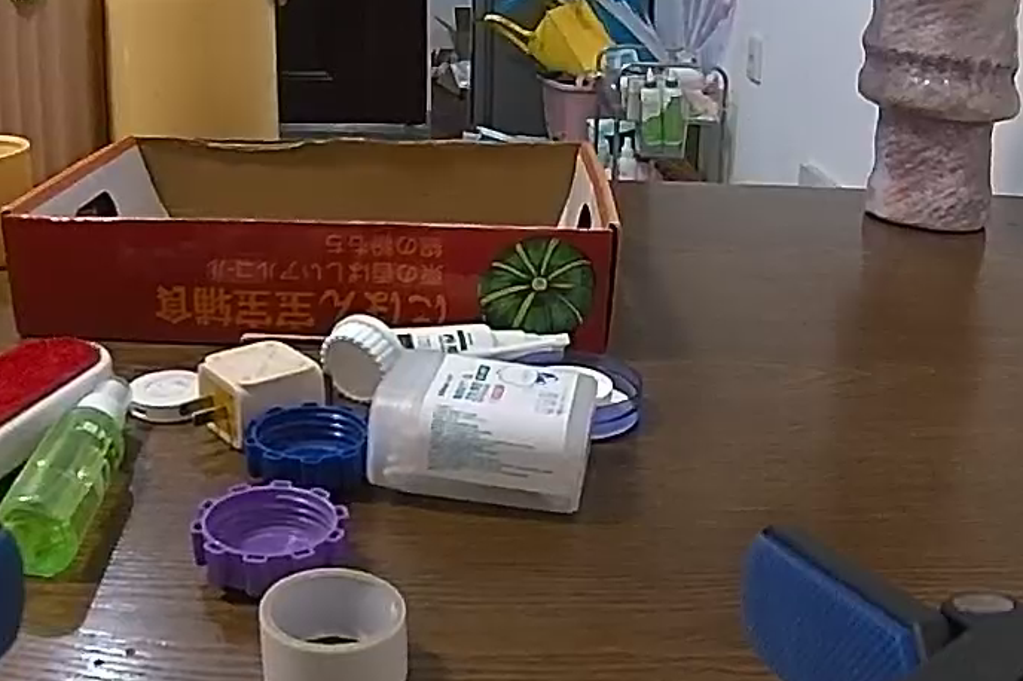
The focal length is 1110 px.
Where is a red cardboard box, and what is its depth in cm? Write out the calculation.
Pixel: (189, 241)
Endpoints: (4, 236), (615, 247)
Size in pixels = √((615 − 4)² + (247 − 236)²) = 611 px
Physical size ≈ 32.5 cm
Depth = focal length × physical size ÷ size in pixels = 1110 × 32.5 ÷ 611 = 59.0 cm
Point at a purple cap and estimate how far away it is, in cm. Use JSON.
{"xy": [255, 537], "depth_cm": 39.1}
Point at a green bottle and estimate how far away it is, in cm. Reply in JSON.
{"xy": [49, 510], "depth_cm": 37.1}
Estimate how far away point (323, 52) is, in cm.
510.9
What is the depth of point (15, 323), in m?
0.623
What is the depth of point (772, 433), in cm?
48.7
